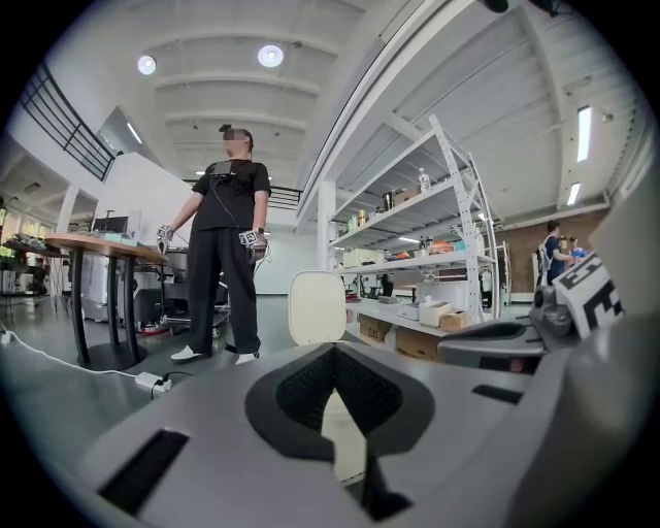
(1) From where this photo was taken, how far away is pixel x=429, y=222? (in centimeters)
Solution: Estimated at 132.0 cm.
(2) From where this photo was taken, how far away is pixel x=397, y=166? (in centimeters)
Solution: Estimated at 112.2 cm.
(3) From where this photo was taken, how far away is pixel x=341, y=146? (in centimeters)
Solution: Estimated at 177.6 cm.
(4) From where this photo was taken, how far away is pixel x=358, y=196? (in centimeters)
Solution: Estimated at 164.8 cm.
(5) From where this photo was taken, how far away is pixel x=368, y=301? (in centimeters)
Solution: Estimated at 192.7 cm.
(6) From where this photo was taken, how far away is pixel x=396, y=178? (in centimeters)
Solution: Estimated at 129.7 cm.
